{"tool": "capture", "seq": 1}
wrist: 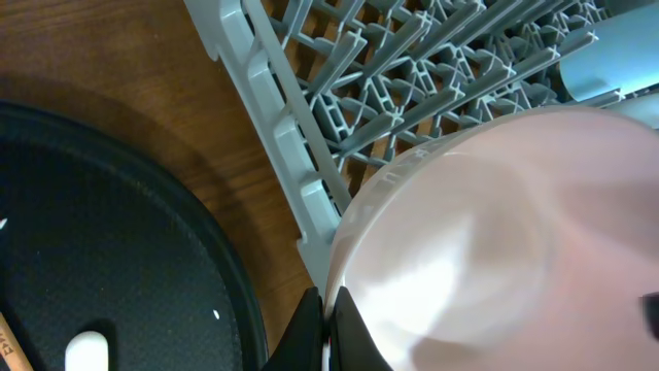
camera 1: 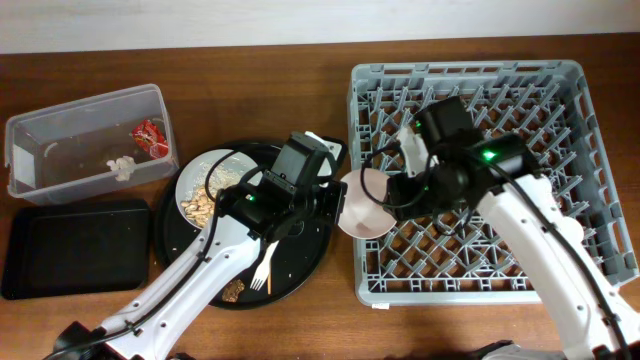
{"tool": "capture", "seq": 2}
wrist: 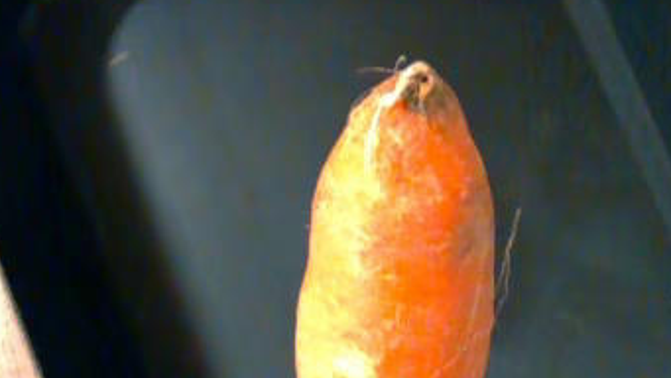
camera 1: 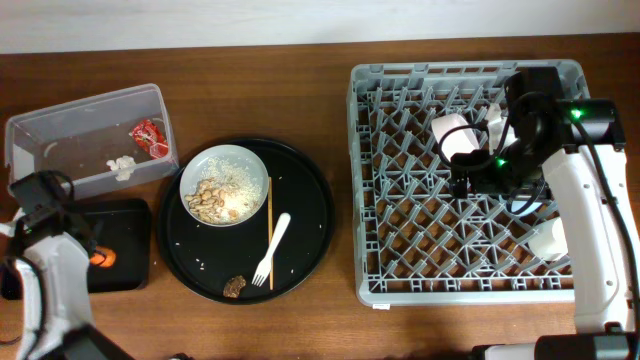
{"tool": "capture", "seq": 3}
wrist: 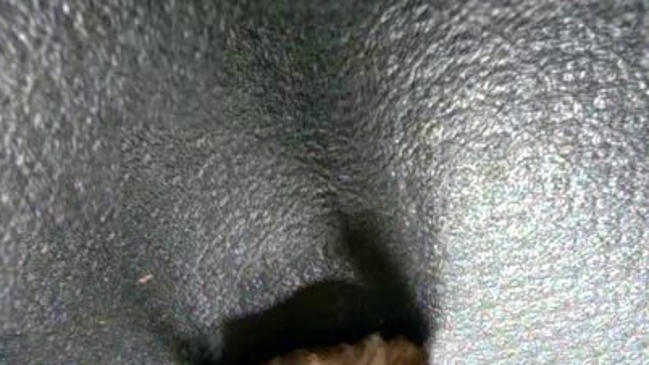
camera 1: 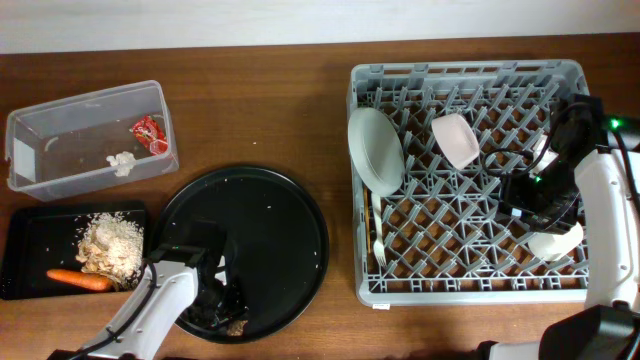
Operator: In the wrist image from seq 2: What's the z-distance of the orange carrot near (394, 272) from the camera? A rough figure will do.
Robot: 7 cm.
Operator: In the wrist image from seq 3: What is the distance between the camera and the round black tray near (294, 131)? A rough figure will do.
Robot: 6 cm.
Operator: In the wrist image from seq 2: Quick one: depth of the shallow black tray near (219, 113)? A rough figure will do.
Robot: 21 cm.
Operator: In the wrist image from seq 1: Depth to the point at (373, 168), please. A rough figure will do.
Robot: 28 cm.
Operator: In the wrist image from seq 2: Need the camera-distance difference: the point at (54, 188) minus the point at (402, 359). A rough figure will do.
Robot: 13 cm.
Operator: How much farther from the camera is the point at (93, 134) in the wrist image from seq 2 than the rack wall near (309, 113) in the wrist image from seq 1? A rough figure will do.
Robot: 4 cm.
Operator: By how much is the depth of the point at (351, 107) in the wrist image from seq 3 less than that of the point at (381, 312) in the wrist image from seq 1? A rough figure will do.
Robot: 7 cm.
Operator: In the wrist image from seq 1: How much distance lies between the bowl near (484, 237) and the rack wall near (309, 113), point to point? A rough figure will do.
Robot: 10 cm.
